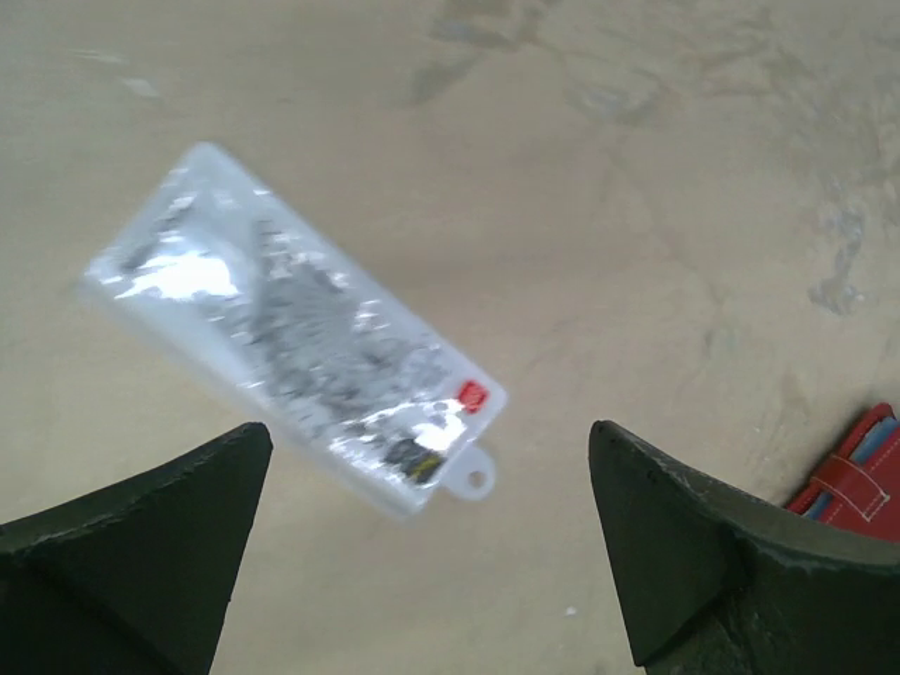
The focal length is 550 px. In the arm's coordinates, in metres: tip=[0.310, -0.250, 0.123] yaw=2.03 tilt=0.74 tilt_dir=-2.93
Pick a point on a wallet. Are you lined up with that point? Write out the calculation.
Wallet: pixel (851, 491)
Going straight down, the gripper lands at: (385, 369)
Offset right in the picture ≈ 0.246 m
Offset up in the picture ≈ -0.070 m
Picture right, in the arm's axes = (cos(yaw), sin(yaw)) = (cos(2.03), sin(2.03)) = (-0.443, 0.896)
Picture up, in the arm's axes = (-sin(yaw), cos(yaw)) = (-0.896, -0.443)
Move = offset right × picture right + offset up × picture up = 0.246 × (-0.443, 0.896) + (-0.070) × (-0.896, -0.443) = (-0.046, 0.251) m
Goal = tip + move = (0.310, -0.250) + (-0.046, 0.251) = (0.264, 0.001) m
Distance to move = √((-0.046)² + 0.251²) = 0.255 m
Lined up (within 0.02 m)? 0.255 ≥ 0.02, so no
